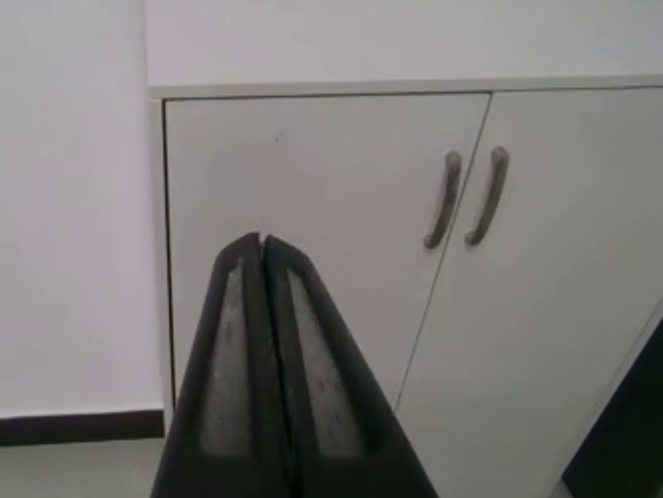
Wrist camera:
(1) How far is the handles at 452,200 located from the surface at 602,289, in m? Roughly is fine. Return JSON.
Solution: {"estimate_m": 0.23}
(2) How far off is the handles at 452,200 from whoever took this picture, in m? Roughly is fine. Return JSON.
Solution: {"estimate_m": 0.58}
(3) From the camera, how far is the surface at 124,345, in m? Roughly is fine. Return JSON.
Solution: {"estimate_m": 1.00}
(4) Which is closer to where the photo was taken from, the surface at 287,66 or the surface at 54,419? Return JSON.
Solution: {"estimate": "surface at 287,66"}
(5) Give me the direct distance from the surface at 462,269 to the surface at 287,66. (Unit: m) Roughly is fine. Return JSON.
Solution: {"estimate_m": 0.27}
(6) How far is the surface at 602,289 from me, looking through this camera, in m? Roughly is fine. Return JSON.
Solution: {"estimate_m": 0.72}
